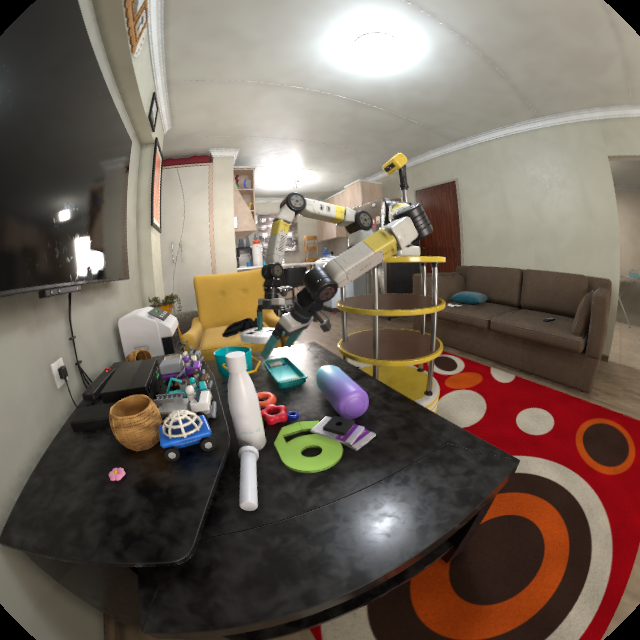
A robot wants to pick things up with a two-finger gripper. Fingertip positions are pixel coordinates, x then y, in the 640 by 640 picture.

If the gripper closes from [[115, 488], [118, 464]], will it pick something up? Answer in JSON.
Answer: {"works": true}

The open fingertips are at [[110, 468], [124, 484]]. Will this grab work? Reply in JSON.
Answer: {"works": true}

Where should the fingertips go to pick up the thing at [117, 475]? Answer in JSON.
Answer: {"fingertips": [[110, 467], [126, 484]]}

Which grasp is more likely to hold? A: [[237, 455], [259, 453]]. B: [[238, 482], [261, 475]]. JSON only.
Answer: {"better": "B", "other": "off_balance"}

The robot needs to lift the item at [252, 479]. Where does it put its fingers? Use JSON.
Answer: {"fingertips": [[238, 482], [262, 480]]}

